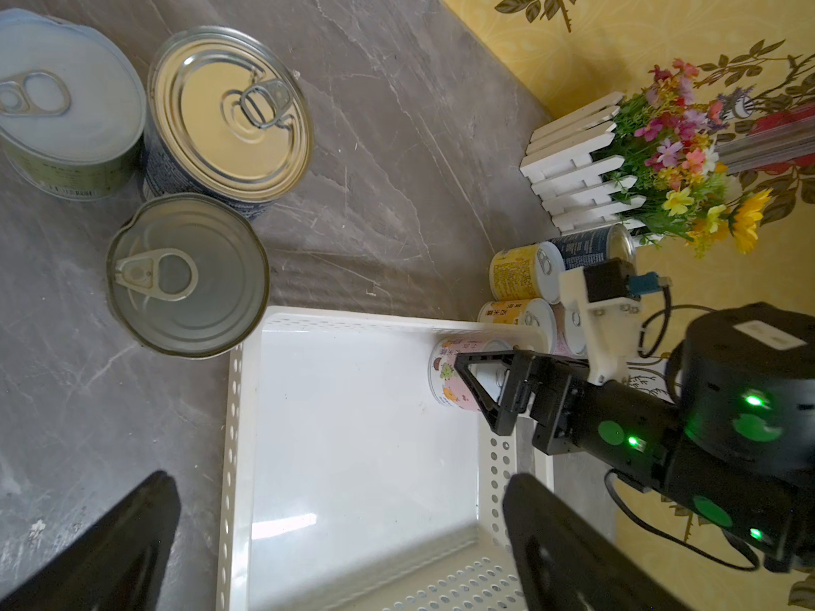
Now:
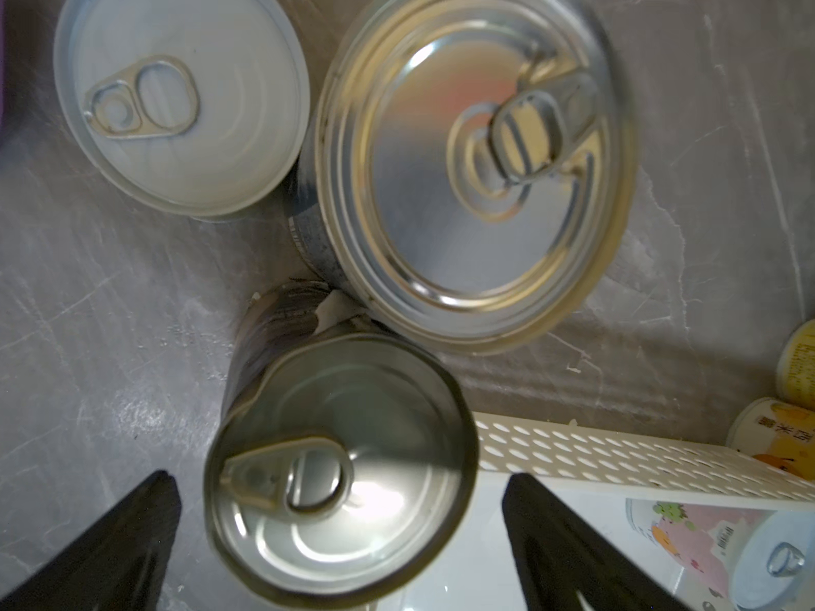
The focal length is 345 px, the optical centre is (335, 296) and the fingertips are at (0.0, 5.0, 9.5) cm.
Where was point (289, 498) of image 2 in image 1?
[161, 286]
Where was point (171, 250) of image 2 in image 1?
[43, 222]
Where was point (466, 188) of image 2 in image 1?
[236, 127]
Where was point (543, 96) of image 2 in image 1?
[262, 88]
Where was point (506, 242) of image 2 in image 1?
[261, 154]
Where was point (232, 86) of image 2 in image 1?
[93, 90]
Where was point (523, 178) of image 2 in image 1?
[262, 124]
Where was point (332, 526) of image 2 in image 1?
[190, 304]
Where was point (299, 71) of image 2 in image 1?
[133, 78]
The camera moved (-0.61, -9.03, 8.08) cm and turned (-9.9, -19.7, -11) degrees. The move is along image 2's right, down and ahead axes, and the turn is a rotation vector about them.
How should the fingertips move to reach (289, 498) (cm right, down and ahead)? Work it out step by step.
Match in image 1: (161, 286)
Lens distortion: small
With the camera's turn undone = (161, 286) rotated by (9.9, 19.7, 11) degrees = (299, 209)
Shift in y = 209 - 498 = -289 px
Pixels from centre = 209 - 296 = -87 px
Depth = (focal length * move down - pixels from centre * move ahead) / shift = (345 * (-9.03) - (-87) * 8.08) / (-289) = (-3115.35 - (-702.96)) / (-289) = -2412.39 / (-289) = 8.3 cm
Right of the camera ≈ -1.1 cm
Down from the camera ≈ 4.6 cm
Offset = (right, down, depth) - fingertips = (-1.1, 4.6, 8.3) - (0.0, 5.0, 9.5) = (-1.1, -0.4, -1.2) cm
If I closed now, would that point be between the fingertips? yes
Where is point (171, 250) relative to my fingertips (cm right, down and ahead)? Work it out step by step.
Match in image 1: (43, 222)
Lens distortion: small
With the camera's turn undone = (43, 222) rotated by (9.9, 19.7, 11) degrees = (216, 139)
Shift in y = 139 - 250 = -111 px
Pixels from centre = 139 - 296 = -157 px
Depth = (focal length * move down - pixels from centre * move ahead) / shift = (345 * (-9.03) - (-157) * 8.08) / (-111) = (-3115.35 - (-1268.56)) / (-111) = -1846.79 / (-111) = 16.6 cm
Right of the camera = (x - centre x) * depth / focal length = (171 - 335) * 16.6 / 345 = -7.9 cm
Down from the camera = (y - centre y) * depth / focal length = (250 - 296) * 16.6 / 345 = -2.2 cm
Offset = (right, down, depth) - fingertips = (-7.9, -2.2, 16.6) - (0.0, 5.0, 9.5) = (-7.9, -7.2, 7.1) cm
If I closed now, would that point be between the fingertips? no
